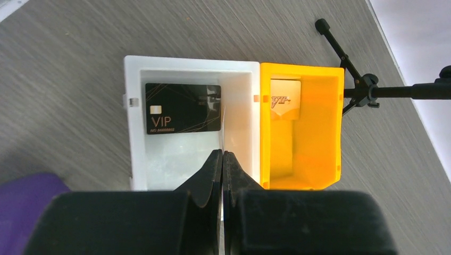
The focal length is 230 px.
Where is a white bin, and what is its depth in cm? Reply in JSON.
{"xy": [169, 155], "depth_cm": 26.9}
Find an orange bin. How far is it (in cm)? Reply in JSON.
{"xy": [301, 88], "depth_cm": 32.1}
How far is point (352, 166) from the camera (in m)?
0.42
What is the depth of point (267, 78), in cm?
22.4
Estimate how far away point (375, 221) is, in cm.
3.2
